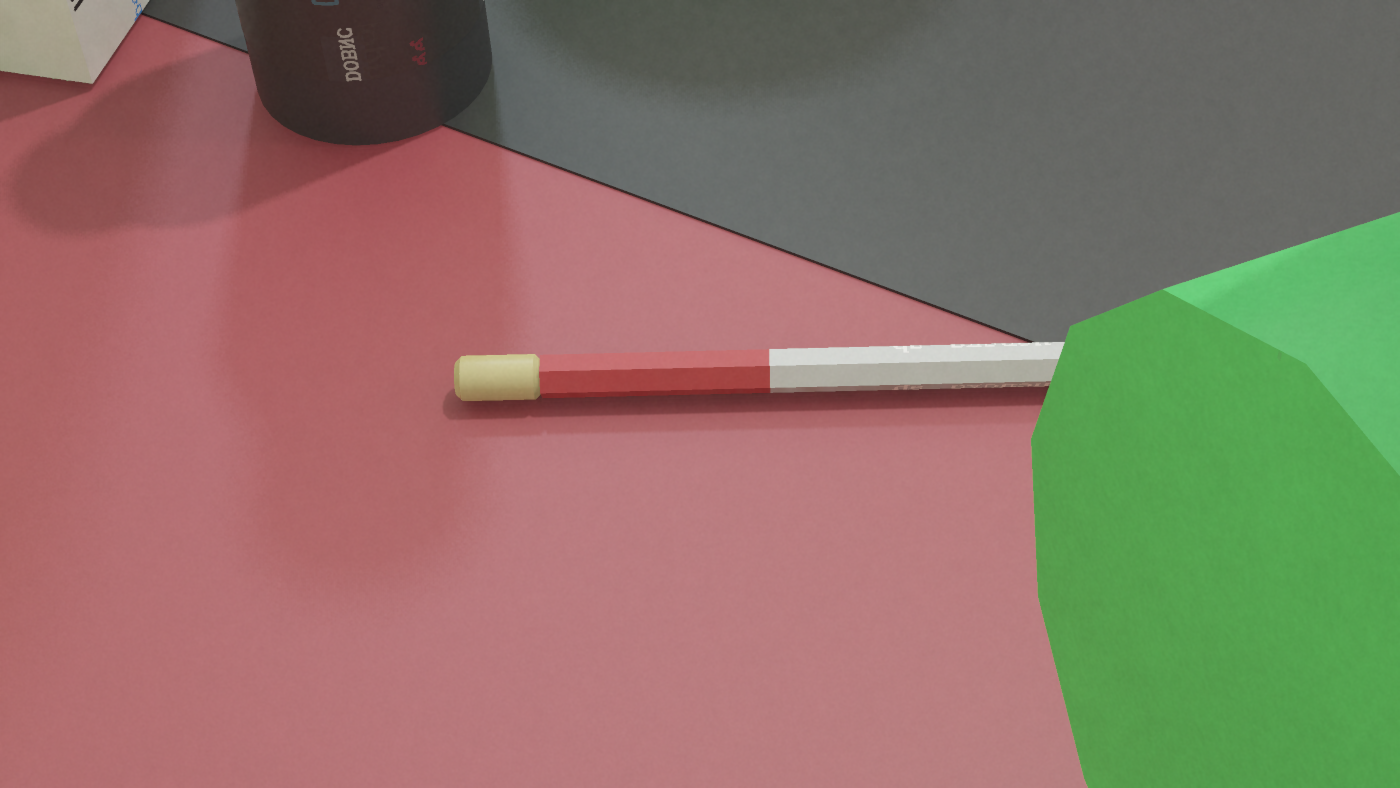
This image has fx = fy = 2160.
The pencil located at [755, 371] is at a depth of 34.5 cm.
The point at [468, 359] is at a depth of 34.7 cm.
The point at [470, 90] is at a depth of 40.0 cm.
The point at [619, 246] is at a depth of 37.5 cm.
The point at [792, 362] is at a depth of 34.5 cm.
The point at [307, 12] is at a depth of 37.3 cm.
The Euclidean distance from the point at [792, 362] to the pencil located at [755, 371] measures 0.6 cm.
